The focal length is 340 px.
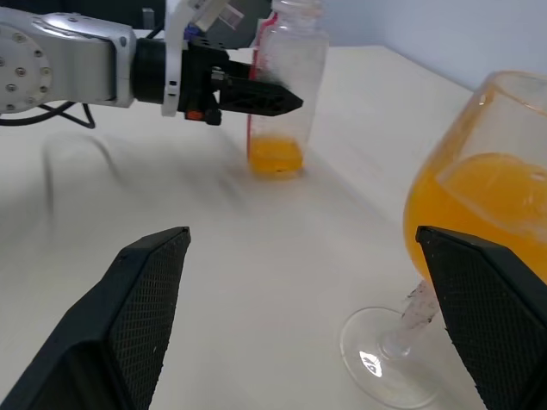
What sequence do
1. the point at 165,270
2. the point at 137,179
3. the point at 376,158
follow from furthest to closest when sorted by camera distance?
the point at 376,158, the point at 137,179, the point at 165,270

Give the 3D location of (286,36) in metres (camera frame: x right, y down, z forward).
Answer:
(0.010, -0.129, 0.260)

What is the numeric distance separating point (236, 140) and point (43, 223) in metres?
0.20

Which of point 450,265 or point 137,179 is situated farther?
point 137,179

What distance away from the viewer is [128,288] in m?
0.07

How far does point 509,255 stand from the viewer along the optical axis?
7.5 cm

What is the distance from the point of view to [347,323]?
8.91 inches

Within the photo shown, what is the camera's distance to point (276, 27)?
0.848ft

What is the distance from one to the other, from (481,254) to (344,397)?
0.494ft

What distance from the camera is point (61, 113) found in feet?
1.17

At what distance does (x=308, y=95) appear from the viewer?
29.6cm

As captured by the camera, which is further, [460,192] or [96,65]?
[96,65]

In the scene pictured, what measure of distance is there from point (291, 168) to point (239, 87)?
115 mm

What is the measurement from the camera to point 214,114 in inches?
10.77

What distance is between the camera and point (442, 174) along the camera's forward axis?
0.14 meters

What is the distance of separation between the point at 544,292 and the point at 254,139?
0.28m

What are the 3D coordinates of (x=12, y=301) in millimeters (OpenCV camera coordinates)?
(-159, 59, 204)

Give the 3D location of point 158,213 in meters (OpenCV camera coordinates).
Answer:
(-0.095, 0.007, 0.278)

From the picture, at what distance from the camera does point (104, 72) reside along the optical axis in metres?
0.24

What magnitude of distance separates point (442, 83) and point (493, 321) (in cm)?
72.0

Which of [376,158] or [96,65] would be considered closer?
[96,65]

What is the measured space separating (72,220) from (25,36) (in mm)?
128

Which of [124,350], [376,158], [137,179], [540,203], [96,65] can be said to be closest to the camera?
[124,350]
